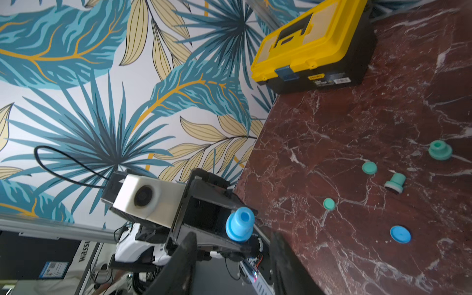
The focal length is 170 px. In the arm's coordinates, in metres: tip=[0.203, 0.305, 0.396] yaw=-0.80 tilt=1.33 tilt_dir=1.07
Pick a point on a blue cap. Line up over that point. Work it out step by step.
Blue cap: pixel (400, 235)
Where the gripper would land: (408, 282)
Offset right in the picture ≈ 0.025 m (as if seen from straight overhead; perspective puts the point's pixel left of the landing spot)
Offset up in the picture ≈ 0.063 m
Picture right, in the arm's axes = (cos(yaw), sin(yaw)) = (cos(-0.80), sin(-0.80)) = (0.697, -0.717)
Picture up, in the arm's axes = (-sin(yaw), cos(yaw)) = (0.717, 0.697)
Move = offset right * picture right + offset up * picture up = 0.025 * (0.697, -0.717) + 0.063 * (0.717, 0.697) = (0.063, 0.026) m
Target = tip + move = (0.203, 0.305) + (0.063, 0.026) = (0.266, 0.331) m
Length of the move = sqrt(0.063^2 + 0.026^2) = 0.068 m
Lined up already (within 0.02 m)? 0.068 >= 0.02, so no
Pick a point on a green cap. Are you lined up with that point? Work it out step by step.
Green cap: pixel (330, 204)
Where the gripper would land: (408, 282)
Offset right in the picture ≈ -0.072 m
Offset up in the picture ≈ 0.148 m
Picture right, in the arm's axes = (cos(yaw), sin(yaw)) = (cos(-0.80), sin(-0.80)) = (0.697, -0.717)
Picture up, in the arm's axes = (-sin(yaw), cos(yaw)) = (0.717, 0.697)
Move = offset right * picture right + offset up * picture up = -0.072 * (0.697, -0.717) + 0.148 * (0.717, 0.697) = (0.056, 0.155) m
Target = tip + move = (0.203, 0.305) + (0.056, 0.155) = (0.259, 0.460) m
Length of the move = sqrt(0.056^2 + 0.155^2) = 0.165 m
Lined up (within 0.02 m)? 0.165 >= 0.02, so no
